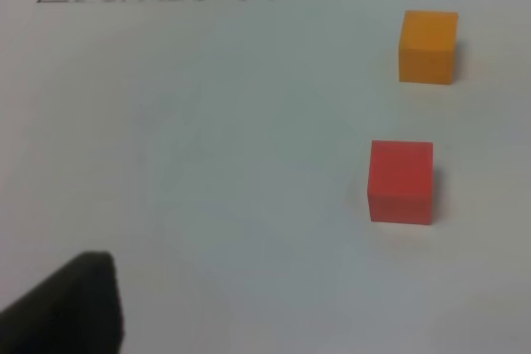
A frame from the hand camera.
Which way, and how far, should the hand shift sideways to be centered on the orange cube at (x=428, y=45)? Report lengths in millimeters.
96 millimetres to the right
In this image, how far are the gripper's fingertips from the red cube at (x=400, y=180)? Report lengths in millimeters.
251 millimetres
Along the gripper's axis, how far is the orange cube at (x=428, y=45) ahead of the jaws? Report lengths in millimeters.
316 millimetres
